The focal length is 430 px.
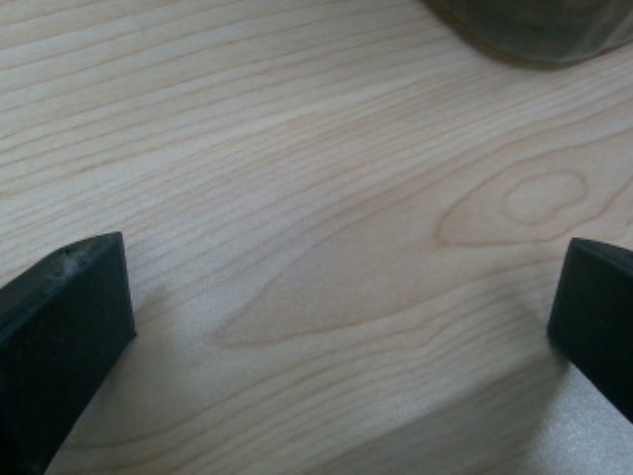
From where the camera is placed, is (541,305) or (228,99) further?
(228,99)

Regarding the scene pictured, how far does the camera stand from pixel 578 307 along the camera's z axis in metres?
0.080

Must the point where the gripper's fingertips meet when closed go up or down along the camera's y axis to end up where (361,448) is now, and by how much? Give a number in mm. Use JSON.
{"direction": "down", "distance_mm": 35}

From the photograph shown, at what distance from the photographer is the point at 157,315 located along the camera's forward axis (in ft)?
0.316

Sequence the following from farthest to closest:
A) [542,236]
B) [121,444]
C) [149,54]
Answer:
[149,54] → [542,236] → [121,444]

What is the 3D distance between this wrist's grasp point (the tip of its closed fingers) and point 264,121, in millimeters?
45

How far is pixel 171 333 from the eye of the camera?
0.311 feet

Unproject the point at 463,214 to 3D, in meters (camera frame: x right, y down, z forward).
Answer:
(0.037, -0.006, 0.110)

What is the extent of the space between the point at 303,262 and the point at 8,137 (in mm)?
89

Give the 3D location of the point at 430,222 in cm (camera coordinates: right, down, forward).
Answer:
(2.8, -0.4, 10.9)

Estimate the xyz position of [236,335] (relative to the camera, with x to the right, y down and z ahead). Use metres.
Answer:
(-0.018, 0.022, 0.095)

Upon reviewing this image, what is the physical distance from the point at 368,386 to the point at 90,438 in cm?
5.8

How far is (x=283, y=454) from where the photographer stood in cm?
8.6

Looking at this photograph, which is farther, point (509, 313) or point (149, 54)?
point (149, 54)

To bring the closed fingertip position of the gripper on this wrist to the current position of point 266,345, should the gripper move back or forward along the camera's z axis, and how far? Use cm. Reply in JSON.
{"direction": "back", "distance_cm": 1.9}

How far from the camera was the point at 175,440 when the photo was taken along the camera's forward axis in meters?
0.086

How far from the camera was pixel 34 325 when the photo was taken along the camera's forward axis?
0.192ft

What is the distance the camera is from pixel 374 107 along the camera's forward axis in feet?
0.408

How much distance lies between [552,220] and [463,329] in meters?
0.039

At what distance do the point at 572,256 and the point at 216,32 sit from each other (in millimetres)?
118

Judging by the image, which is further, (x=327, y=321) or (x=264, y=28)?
(x=264, y=28)

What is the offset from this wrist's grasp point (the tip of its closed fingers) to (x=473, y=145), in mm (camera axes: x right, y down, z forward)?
(38, -33, 6)

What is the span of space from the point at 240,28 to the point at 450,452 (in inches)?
5.15

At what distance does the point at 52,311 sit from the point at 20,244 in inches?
2.07

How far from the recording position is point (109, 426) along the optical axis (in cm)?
8.6

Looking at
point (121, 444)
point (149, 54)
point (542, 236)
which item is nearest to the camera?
point (121, 444)

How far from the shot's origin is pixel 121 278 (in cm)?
8.1
